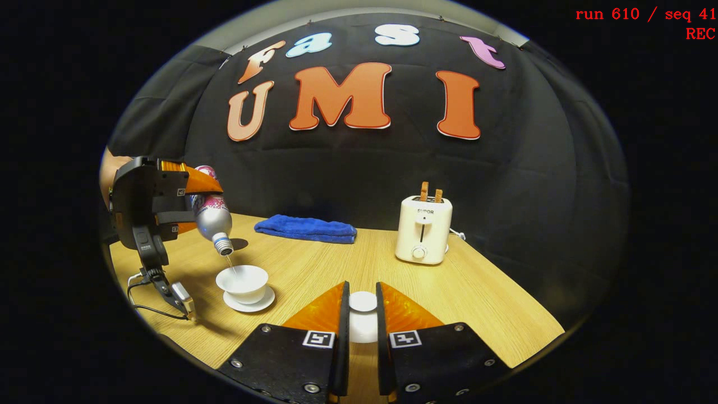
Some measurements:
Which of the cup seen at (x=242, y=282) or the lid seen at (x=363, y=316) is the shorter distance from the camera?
The lid

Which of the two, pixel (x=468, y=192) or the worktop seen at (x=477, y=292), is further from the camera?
Pixel (x=468, y=192)

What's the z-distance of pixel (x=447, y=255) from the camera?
17.1 in

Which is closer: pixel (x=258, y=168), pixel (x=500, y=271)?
Pixel (x=500, y=271)

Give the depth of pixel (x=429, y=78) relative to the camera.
16.6 in

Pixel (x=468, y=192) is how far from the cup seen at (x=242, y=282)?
26.1 in

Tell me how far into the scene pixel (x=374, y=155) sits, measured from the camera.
21.9 in

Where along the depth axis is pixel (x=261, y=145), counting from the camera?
23.8 in

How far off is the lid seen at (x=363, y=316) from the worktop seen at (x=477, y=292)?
11.5 in

